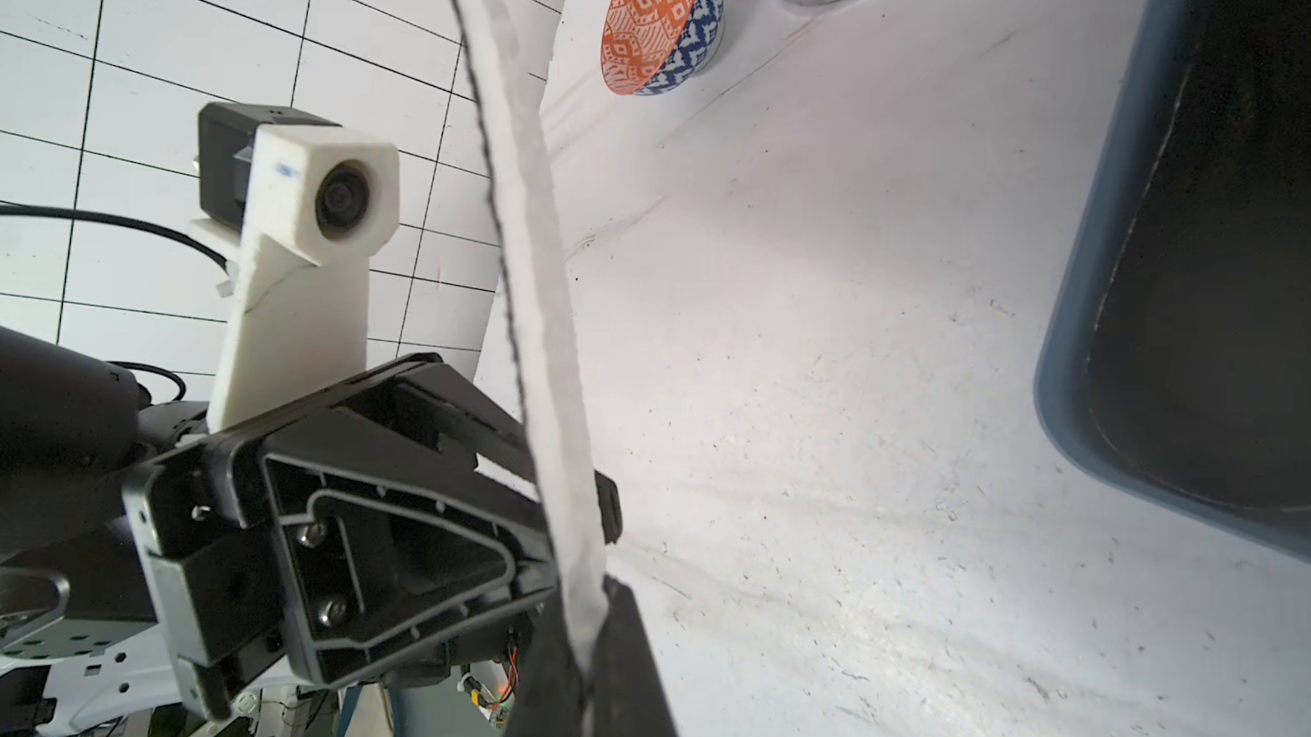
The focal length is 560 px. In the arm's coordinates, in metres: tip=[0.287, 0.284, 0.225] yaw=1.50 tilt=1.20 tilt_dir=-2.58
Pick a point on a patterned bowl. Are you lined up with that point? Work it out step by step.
Patterned bowl: pixel (681, 28)
Where the gripper would land if lowered vertically: (1080, 582)
Gap right in the picture ≈ -0.115 m
Gap up in the picture ≈ 0.307 m
Picture right, in the arm's axes = (cos(yaw), sin(yaw)) = (cos(1.50), sin(1.50)) = (0.071, 0.997)
Picture up, in the arm's axes = (-sin(yaw), cos(yaw)) = (-0.997, 0.071)
Move = gap right × picture right + gap up × picture up = -0.115 × (0.071, 0.997) + 0.307 × (-0.997, 0.071) = (-0.314, -0.093) m
New position = tip + move = (0.287, 0.284) + (-0.314, -0.093) = (-0.027, 0.191) m
Distance to move = √((-0.314)² + (-0.093)²) = 0.327 m
Lined up (within 0.02 m)? 0.327 ≥ 0.02, so no
